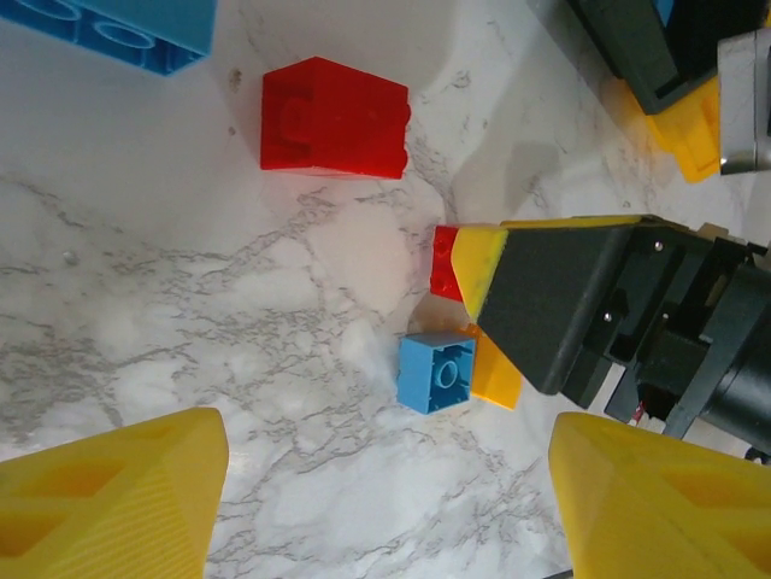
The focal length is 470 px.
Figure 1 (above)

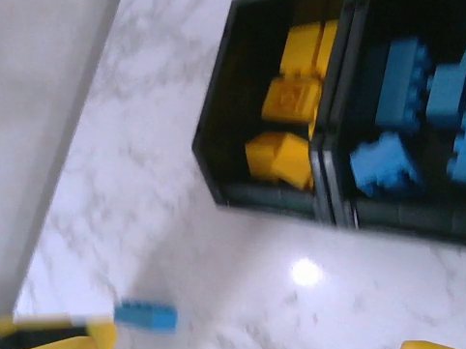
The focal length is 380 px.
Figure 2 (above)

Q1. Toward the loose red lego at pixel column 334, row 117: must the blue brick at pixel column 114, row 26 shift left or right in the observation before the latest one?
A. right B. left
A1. A. right

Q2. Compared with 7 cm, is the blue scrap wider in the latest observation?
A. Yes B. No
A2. B. No

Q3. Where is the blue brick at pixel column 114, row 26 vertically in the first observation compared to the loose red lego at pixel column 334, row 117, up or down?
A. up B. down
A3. A. up

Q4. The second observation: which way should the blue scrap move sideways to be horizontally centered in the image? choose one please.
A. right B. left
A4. B. left

